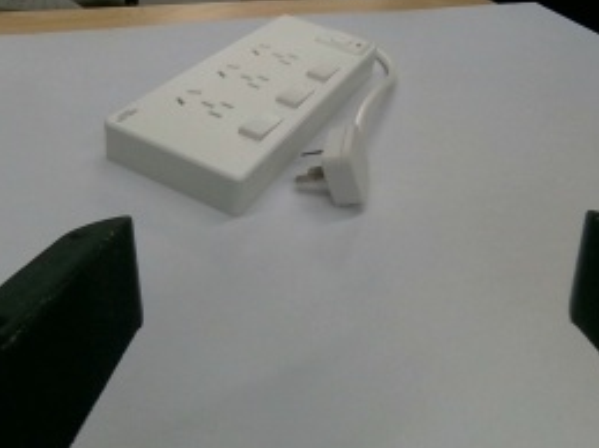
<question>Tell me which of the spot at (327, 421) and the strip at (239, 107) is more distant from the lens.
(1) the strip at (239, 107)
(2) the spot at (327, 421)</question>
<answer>(1) the strip at (239, 107)</answer>
